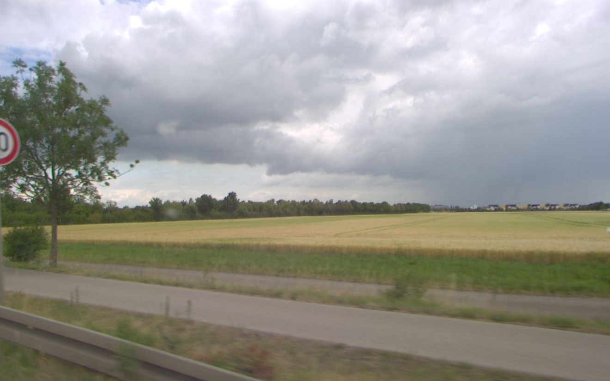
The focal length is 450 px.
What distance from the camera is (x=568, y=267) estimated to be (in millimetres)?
17065

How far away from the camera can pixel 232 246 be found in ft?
86.4

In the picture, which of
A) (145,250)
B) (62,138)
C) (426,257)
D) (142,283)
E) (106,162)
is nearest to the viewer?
(142,283)

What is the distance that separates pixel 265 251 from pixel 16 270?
12.5m

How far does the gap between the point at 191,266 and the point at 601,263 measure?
622 inches

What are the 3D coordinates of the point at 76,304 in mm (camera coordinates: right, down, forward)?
(-4206, 2007, 8019)

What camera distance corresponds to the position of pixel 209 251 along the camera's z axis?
2507 centimetres

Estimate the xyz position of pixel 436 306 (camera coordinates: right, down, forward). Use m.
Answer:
(2.47, 2.11, 8.60)

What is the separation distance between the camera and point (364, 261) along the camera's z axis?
1918 centimetres

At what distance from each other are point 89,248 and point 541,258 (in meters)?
26.2

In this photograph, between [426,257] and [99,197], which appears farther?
[426,257]

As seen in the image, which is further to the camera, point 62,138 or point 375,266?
point 375,266

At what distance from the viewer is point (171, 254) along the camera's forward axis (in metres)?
23.9

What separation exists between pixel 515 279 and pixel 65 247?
27.3 m

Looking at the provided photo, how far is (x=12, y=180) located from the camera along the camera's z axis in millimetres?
13349

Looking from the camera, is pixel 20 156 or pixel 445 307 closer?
pixel 20 156

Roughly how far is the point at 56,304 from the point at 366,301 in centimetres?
584

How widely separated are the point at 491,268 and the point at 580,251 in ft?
13.9

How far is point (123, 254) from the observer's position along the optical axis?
24.9 meters

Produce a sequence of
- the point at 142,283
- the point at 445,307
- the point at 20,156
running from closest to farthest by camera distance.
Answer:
the point at 20,156 < the point at 445,307 < the point at 142,283

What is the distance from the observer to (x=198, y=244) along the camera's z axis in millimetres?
27752

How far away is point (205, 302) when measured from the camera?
342 inches

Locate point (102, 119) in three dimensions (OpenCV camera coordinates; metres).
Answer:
(-6.32, -2.13, 13.99)
